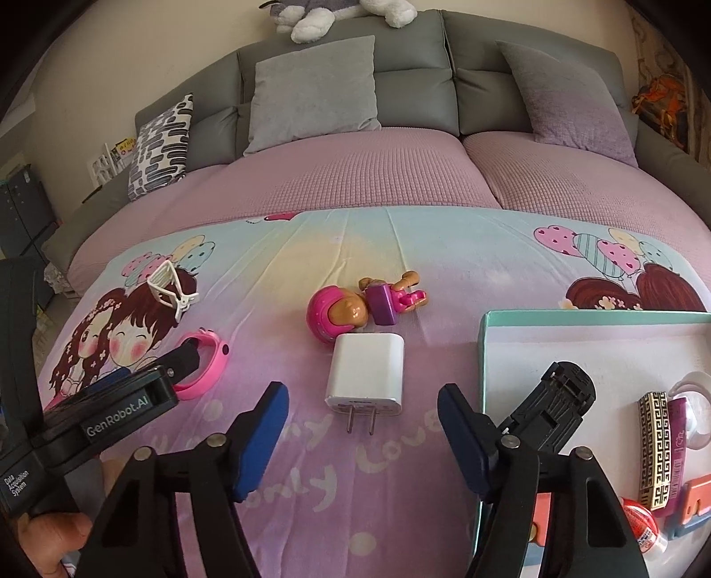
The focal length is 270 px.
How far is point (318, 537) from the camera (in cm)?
10.8
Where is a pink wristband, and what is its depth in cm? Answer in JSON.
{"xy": [191, 390], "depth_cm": 16.8}
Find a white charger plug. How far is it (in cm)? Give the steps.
Pixel: (366, 364)
Edges: (328, 381), (402, 384)
Size in pixels = √((402 - 328)² + (384 - 381)²) = 74 px
True size ≈ 4.1 cm
Distance = focal length × true size / size in pixels = 270 × 4.1 / 74 = 15.0 cm
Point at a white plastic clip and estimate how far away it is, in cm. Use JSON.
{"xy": [164, 275], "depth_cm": 21.0}
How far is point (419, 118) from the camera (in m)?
0.651
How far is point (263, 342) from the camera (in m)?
0.199
